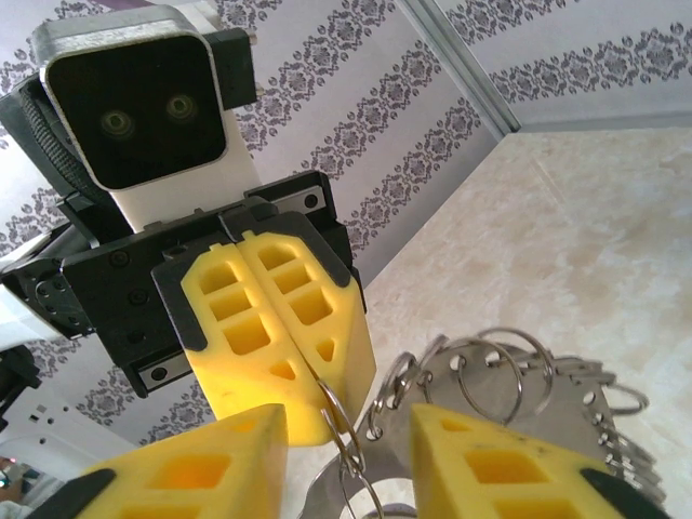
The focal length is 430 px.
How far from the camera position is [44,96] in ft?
0.563

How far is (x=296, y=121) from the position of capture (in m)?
0.740

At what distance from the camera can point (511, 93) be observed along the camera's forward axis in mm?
767

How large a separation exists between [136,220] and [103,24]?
0.061 m

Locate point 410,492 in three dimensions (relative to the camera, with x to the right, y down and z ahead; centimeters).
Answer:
(6.5, 23.2, 43.0)

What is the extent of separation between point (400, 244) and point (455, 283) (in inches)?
10.05

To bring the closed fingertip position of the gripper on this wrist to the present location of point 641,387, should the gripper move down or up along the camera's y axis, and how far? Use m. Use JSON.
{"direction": "down", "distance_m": 0.065}

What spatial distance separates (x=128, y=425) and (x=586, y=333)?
2.581ft

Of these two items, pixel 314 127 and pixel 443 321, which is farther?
pixel 314 127

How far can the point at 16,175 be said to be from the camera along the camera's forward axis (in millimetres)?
642

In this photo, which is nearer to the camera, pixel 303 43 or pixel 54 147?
pixel 54 147

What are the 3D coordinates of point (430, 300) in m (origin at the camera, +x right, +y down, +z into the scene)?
(0.125, 0.053, 0.630)

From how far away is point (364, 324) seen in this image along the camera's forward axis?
0.405 ft

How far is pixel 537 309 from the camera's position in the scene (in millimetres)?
473

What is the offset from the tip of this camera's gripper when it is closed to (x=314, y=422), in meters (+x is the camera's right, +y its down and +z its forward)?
(-0.008, 0.002, 0.008)

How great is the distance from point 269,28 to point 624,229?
59.7 centimetres

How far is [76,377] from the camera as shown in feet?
2.451

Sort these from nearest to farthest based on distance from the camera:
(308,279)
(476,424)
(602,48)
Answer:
(476,424) < (308,279) < (602,48)

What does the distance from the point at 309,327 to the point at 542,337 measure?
0.399 m

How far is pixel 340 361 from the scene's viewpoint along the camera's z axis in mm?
106

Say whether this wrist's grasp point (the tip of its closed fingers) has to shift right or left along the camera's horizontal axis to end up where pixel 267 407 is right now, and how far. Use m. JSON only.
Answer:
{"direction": "left", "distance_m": 0.017}

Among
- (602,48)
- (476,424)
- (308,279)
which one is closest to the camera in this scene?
(476,424)

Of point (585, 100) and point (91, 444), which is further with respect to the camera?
point (585, 100)

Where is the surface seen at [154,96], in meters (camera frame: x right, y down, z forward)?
(-0.056, -0.048, 0.122)

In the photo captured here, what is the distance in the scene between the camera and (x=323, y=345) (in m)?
0.110

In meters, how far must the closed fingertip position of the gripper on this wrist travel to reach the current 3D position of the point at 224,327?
0.042
